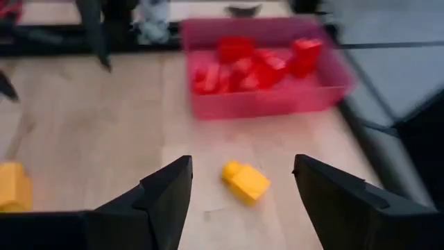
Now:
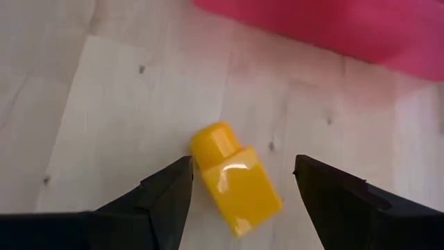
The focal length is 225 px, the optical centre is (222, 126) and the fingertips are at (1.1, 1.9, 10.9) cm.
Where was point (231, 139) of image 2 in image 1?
[237, 165]
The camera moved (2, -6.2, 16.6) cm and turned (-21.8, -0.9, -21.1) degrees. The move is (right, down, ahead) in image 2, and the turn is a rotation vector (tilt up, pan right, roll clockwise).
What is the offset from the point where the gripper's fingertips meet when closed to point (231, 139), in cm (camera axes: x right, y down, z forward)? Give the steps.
In image 1: (237, 165)
Lens distortion: small
Corrected for the turn = (237, 165) rotated by (21.8, 0.9, 21.1) degrees = (241, 84)
Shift in y = 84 - 139 = -55 px
Pixels from centre = 84 - 126 = -42 px
Depth = (focal length × move down - pixels from centre × move ahead) / shift = (225 × (-6.2) - (-42) × 16.6) / (-55) = (-1395 - (-697.2)) / (-55) = -697.8 / (-55) = 12.7 cm
Right of the camera = (x - centre x) × depth / focal length = (231 - 222) × 12.7 / 225 = 0.5 cm
Down from the camera = (y - centre y) × depth / focal length = (139 - 126) × 12.7 / 225 = 0.7 cm
Offset = (right, down, depth) - fingertips = (0.5, 0.7, 12.7) - (1.1, 1.9, 10.9) = (-0.6, -1.2, 1.8) cm
Is that point where the fingertips would close? no
